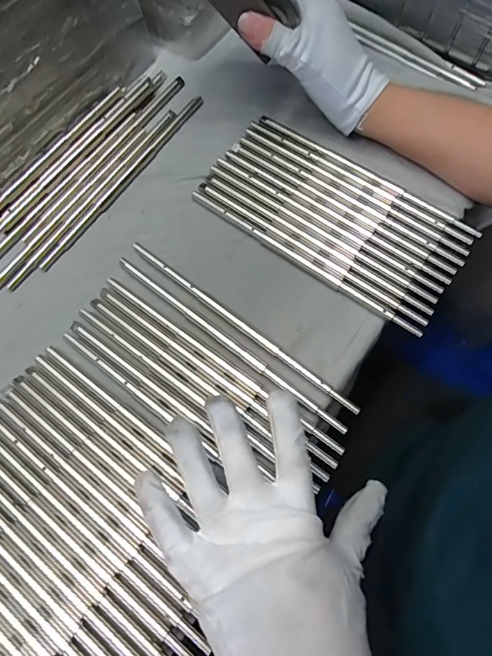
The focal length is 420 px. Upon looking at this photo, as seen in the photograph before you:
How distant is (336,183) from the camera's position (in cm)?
35.2

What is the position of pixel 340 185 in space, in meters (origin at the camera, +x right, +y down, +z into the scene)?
(0.080, -0.119, 0.351)

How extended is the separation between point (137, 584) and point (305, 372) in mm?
170

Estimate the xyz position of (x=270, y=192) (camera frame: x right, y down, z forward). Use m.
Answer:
(0.021, -0.114, 0.353)

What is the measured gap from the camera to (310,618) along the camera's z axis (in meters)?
0.191

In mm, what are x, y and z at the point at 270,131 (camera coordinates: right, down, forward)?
(22, -177, 377)

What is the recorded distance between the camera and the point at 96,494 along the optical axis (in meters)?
0.272

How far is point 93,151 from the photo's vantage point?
371mm

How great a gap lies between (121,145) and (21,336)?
19.0 cm

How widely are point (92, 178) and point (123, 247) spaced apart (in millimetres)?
77

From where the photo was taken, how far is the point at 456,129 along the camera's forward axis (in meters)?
0.326

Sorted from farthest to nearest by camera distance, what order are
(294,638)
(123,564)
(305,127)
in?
(305,127), (123,564), (294,638)

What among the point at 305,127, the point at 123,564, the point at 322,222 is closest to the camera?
the point at 123,564

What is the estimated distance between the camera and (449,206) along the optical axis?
34.4 centimetres

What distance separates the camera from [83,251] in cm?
34.1

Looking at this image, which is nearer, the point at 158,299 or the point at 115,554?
the point at 115,554

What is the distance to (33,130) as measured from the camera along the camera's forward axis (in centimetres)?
35.4

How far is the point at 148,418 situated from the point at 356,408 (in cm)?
14.3

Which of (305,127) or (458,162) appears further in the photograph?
(305,127)

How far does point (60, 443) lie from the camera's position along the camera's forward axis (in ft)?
0.936

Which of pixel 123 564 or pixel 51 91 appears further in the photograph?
pixel 51 91

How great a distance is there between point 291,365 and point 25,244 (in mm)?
238

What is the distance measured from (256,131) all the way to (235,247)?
119 mm
